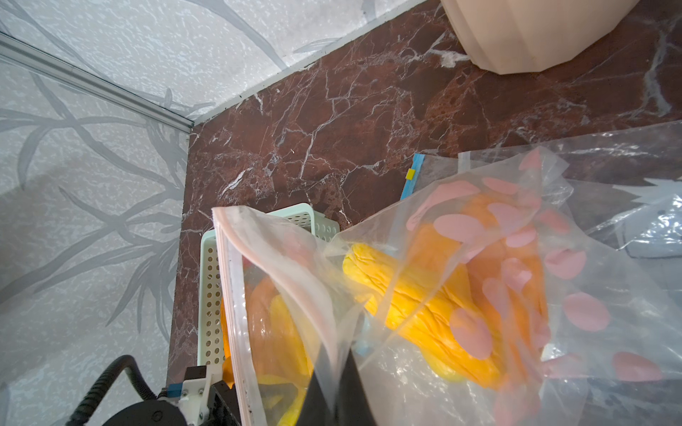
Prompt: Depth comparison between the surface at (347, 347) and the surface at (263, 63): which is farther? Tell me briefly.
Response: Looks like the surface at (263, 63).

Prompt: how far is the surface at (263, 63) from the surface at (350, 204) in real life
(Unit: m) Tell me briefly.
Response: About 0.368 m apart.

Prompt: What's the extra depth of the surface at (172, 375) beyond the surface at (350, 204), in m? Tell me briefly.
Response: Roughly 0.205 m farther from the camera.

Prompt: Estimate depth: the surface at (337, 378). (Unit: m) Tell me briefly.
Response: Looks like 0.073 m.

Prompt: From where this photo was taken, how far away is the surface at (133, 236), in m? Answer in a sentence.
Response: That's 0.609 m.

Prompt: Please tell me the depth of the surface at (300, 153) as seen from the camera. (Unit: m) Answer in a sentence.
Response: The camera is 0.442 m from the surface at (300, 153).

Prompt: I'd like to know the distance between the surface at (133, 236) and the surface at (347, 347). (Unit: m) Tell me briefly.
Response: About 0.734 m.

